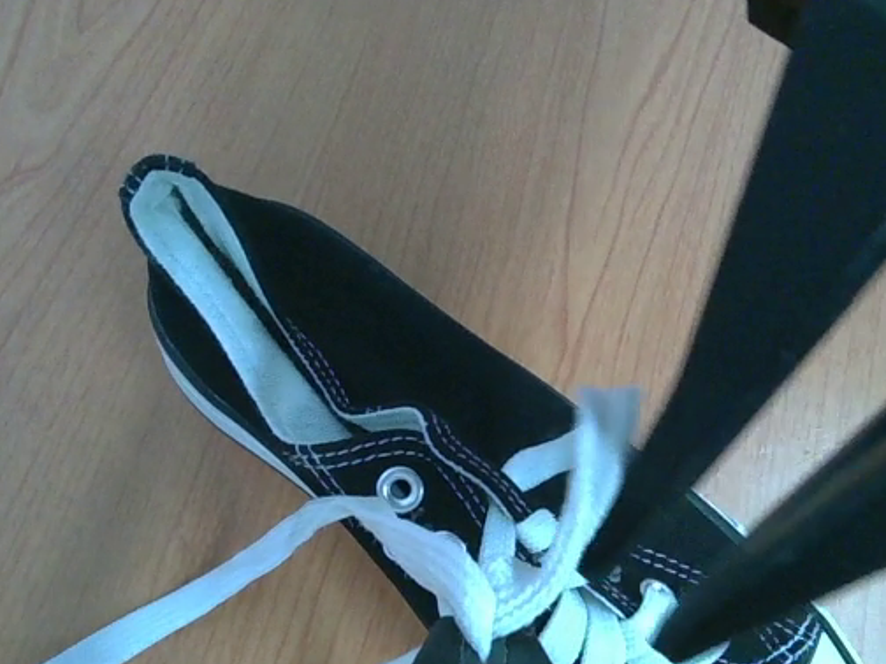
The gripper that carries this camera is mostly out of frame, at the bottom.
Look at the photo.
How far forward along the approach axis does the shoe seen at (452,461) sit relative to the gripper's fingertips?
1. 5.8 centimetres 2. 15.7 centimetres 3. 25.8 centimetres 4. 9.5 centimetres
1. 5.8 centimetres

